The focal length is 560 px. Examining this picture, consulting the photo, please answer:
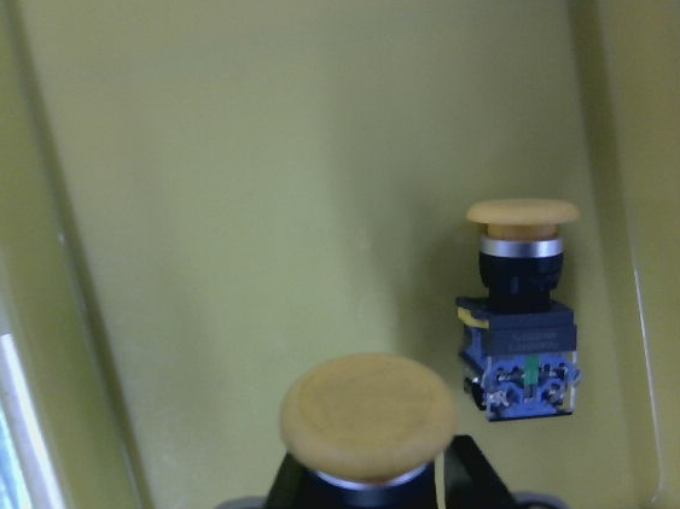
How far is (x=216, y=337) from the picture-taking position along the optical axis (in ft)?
0.711

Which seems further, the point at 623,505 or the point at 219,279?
the point at 623,505

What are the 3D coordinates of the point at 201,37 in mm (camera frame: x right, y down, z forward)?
(-50, -79, 205)

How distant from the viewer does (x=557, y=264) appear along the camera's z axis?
19.9 cm

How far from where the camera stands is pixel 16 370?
7.16 inches

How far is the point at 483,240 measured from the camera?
20.5cm

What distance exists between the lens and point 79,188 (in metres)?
0.205

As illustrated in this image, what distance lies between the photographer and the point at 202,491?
0.222 meters

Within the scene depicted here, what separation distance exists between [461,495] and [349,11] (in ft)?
0.552

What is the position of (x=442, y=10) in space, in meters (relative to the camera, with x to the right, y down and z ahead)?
(0.039, -0.092, 0.213)

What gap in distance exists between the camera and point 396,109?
0.215m

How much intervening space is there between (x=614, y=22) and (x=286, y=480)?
203mm

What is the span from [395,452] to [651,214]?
0.162 metres

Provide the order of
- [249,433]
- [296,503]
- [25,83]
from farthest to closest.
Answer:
1. [249,433]
2. [25,83]
3. [296,503]

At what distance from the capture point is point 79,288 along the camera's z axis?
0.208m

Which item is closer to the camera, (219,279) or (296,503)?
(296,503)

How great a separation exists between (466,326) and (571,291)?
0.049 meters

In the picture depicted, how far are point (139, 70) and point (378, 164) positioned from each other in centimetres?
9.4

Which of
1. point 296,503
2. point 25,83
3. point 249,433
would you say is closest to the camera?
point 296,503

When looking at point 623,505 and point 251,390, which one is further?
point 623,505

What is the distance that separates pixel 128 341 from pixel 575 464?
191mm

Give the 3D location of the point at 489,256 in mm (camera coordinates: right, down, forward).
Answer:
(54, 1, 202)

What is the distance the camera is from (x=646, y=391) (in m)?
0.235
